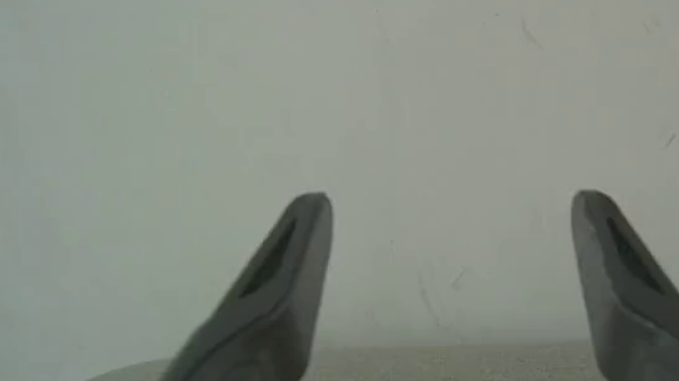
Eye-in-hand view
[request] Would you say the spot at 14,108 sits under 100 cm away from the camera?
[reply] Yes.
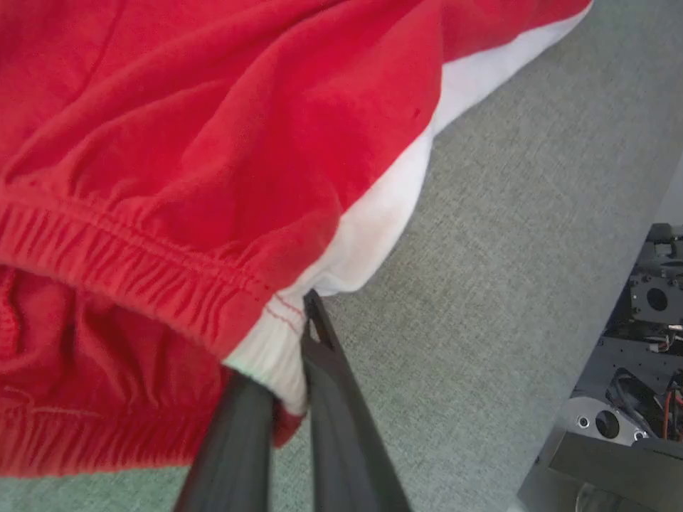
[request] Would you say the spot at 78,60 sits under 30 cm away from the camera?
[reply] Yes.
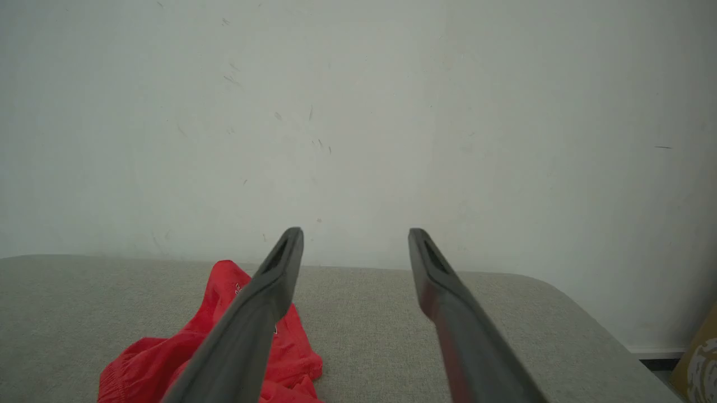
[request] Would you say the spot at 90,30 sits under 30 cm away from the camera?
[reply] No.
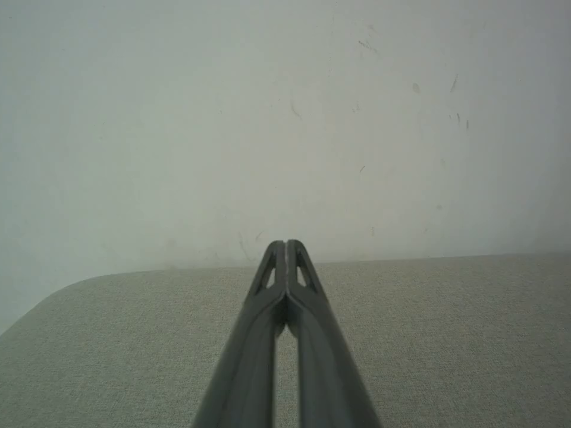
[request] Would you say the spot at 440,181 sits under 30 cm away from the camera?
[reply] No.
